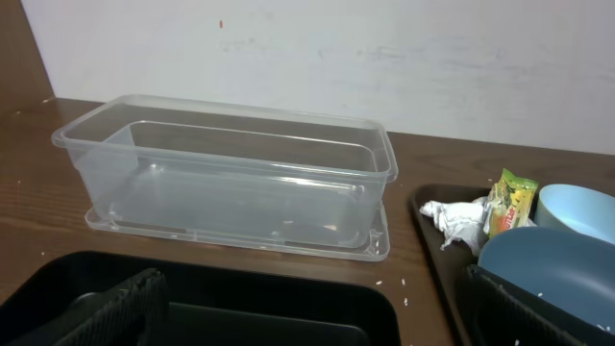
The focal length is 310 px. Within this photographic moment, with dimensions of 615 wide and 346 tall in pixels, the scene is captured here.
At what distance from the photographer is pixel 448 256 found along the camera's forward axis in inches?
13.18

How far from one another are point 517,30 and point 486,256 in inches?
17.22

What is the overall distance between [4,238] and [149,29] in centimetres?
40.1

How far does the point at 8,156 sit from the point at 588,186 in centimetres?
88.0

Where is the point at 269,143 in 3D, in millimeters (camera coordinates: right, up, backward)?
(-51, 39, -401)

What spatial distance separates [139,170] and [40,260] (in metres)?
0.12

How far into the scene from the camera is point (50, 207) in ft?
1.17

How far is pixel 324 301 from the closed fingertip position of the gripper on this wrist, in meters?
0.17

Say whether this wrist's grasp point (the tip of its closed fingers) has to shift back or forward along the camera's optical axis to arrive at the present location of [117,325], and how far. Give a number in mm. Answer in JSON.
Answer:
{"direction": "back", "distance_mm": 20}

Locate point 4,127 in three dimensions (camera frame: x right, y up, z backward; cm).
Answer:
(-50.4, 7.7, -51.1)

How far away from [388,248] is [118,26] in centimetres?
58.8

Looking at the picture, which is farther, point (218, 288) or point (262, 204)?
point (262, 204)

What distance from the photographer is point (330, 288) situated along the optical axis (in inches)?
9.63

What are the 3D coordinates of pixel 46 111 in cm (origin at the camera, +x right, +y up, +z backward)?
(-48.8, 11.5, -57.3)

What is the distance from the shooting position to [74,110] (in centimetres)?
59.0

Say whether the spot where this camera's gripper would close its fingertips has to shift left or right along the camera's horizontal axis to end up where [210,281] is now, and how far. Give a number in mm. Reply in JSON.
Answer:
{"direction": "left", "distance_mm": 79}

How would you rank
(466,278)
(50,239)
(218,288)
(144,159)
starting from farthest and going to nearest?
(50,239), (144,159), (218,288), (466,278)

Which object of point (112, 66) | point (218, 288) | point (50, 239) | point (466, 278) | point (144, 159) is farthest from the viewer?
point (112, 66)

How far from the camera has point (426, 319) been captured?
271mm

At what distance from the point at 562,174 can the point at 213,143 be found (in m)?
0.57

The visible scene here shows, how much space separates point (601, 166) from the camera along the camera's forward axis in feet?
1.84

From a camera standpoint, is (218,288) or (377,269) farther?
(377,269)

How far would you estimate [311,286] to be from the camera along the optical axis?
0.805ft

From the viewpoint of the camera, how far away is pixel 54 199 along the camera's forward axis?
36.7 cm

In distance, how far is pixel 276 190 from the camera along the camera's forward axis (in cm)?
30.0

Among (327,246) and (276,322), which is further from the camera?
(327,246)

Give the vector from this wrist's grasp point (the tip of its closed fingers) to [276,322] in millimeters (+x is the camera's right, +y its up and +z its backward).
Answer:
(-27, -89, -161)
